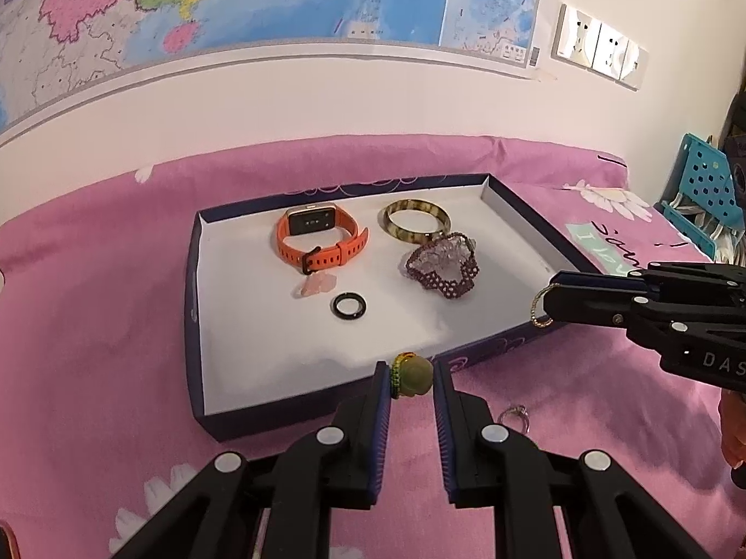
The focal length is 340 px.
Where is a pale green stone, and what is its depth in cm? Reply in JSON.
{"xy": [413, 376], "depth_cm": 12.7}
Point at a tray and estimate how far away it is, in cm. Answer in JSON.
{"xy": [196, 325], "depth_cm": 17.0}
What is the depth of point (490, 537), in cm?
13.0
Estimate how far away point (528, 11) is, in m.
0.305
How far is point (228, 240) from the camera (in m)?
0.257
